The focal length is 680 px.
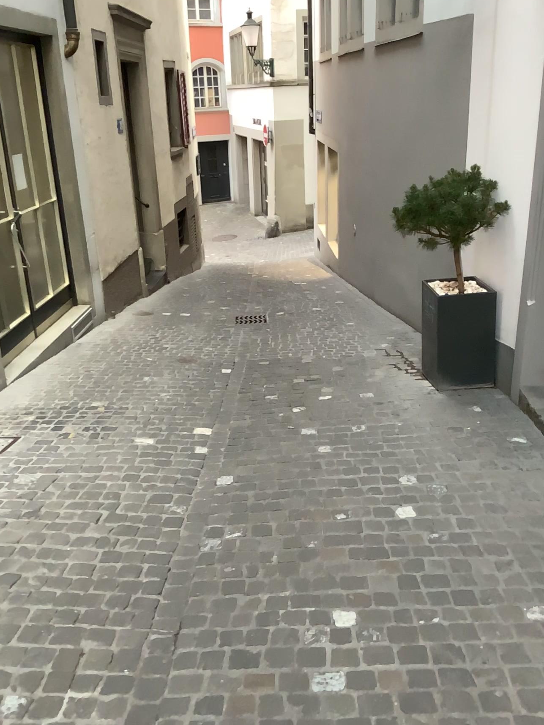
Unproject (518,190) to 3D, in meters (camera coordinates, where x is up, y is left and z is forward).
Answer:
(1.03, -1.48, 4.02)

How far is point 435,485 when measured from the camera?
131 inches

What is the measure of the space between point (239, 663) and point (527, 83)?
11.3 feet

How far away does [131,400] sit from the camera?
4772 mm

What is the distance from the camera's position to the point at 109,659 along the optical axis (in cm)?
225

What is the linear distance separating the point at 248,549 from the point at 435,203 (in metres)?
2.83

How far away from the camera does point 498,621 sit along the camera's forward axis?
231 centimetres

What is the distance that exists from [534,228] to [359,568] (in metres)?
2.37

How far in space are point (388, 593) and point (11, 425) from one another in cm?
280

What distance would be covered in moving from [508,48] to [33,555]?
4000 millimetres

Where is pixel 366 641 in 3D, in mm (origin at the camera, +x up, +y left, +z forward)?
(-920, -311, 2261)

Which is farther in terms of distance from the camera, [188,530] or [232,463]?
[232,463]

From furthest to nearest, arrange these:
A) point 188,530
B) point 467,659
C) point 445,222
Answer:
1. point 445,222
2. point 188,530
3. point 467,659

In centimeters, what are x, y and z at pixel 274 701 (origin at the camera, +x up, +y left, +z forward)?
(-101, -1, 204)

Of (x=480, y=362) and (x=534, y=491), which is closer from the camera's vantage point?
(x=534, y=491)

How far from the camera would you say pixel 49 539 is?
296cm

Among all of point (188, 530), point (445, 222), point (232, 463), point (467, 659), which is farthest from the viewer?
point (445, 222)

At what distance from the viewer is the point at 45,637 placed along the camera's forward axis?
235 centimetres

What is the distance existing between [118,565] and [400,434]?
1.90 meters

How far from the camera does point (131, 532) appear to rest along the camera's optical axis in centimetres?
302

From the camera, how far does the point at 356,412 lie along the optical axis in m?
4.43

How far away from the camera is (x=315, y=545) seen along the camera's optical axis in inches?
113

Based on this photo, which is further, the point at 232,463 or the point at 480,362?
the point at 480,362
